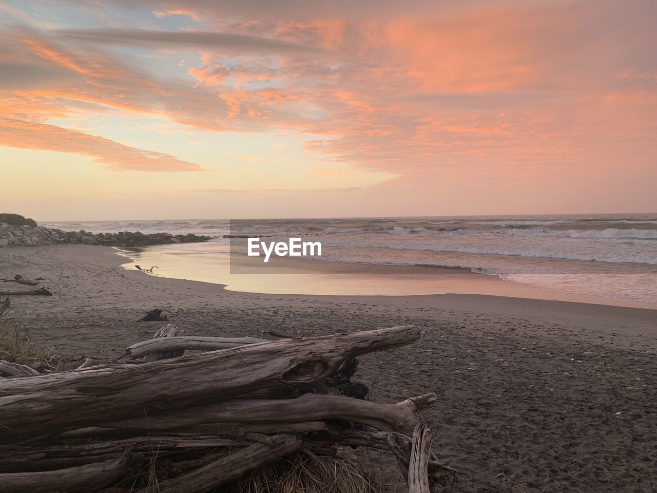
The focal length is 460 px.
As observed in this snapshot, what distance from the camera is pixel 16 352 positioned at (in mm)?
5711

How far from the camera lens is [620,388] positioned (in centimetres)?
616

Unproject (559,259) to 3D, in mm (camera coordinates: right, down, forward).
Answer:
(12000, 679, 23656)

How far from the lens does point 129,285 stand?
52.9 feet

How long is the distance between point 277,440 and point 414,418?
1.04 m

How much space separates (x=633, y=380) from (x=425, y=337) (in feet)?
11.6

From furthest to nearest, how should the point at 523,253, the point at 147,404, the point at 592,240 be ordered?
1. the point at 592,240
2. the point at 523,253
3. the point at 147,404

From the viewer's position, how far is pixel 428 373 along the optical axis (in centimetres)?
686

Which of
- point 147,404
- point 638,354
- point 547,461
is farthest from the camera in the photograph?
point 638,354

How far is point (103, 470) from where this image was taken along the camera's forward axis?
301 centimetres

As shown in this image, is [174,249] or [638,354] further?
[174,249]

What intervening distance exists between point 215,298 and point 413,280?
7915 millimetres

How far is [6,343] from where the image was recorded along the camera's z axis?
593 cm

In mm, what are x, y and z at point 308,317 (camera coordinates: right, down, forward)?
(-477, 1673, 10727)

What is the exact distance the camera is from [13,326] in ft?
25.0

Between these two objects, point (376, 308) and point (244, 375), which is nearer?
point (244, 375)

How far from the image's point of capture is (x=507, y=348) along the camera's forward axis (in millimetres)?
8219

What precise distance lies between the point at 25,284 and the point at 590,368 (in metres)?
15.8

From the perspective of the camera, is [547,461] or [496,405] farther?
[496,405]

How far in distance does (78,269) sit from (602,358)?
20.5 m

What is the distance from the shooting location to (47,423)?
9.84 feet

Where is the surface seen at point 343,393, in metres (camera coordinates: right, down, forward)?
(0.13, 1.27, 3.95)

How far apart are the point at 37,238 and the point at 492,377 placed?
38.3 metres
